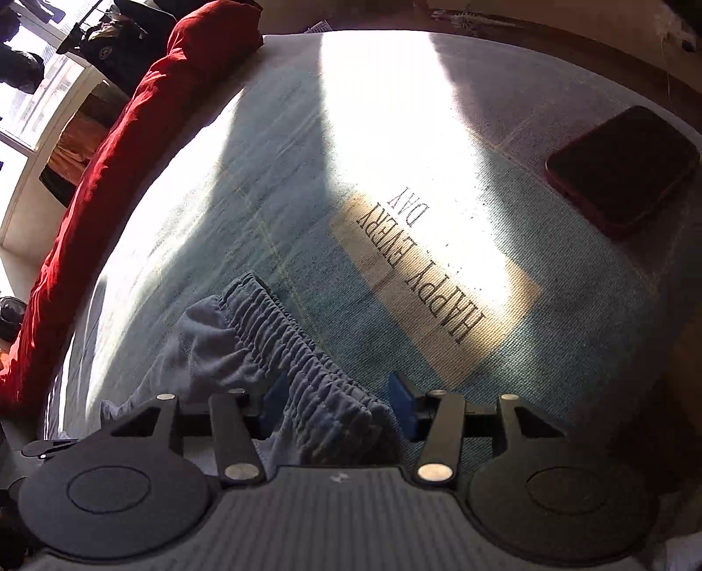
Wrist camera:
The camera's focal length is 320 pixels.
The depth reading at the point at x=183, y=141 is 580mm.
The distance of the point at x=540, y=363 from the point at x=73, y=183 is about 2076mm.
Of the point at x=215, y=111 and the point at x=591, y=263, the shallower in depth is the point at x=591, y=263.
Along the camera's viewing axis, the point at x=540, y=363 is 145mm out.
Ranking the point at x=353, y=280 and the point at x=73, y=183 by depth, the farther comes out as the point at x=73, y=183.
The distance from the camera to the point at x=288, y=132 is 339mm.
